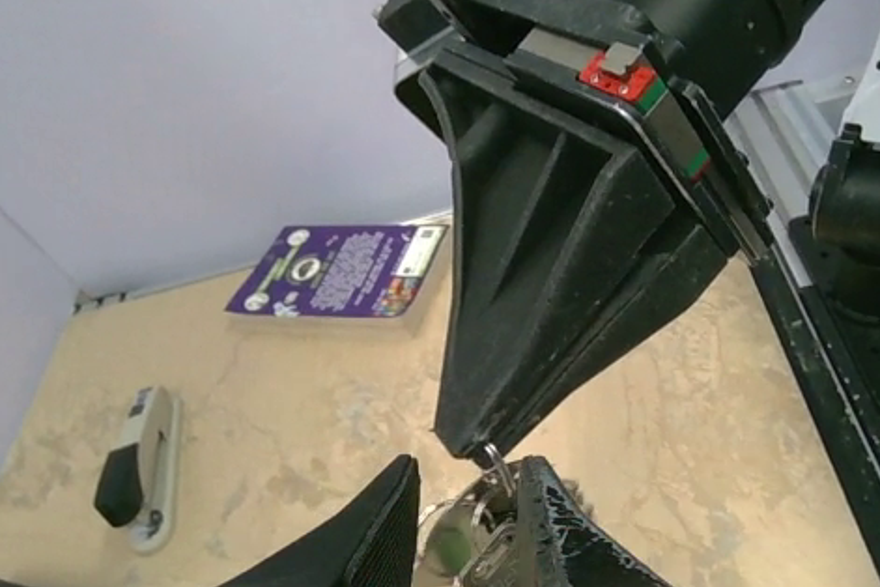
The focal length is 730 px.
Input: Suppose someone mistakenly exchanged the positions of the grey stapler at (137, 486) and the purple card at (320, 272). Would the purple card at (320, 272) end up on the right or left of the grey stapler at (137, 486) from this camera's view?
Output: left
Input: If the grey stapler at (137, 486) is to end up where the purple card at (320, 272) is now, must it go left or right in the camera view?
Output: right
Input: Scanning upward from the bottom edge of the image, which of the purple card at (320, 272) or the grey stapler at (137, 486) do you hit first?
Output: the grey stapler
Input: Sweeping your gaze up the frame from its lower edge, which would you notice first, the purple card at (320, 272) or the grey stapler at (137, 486)?
Output: the grey stapler
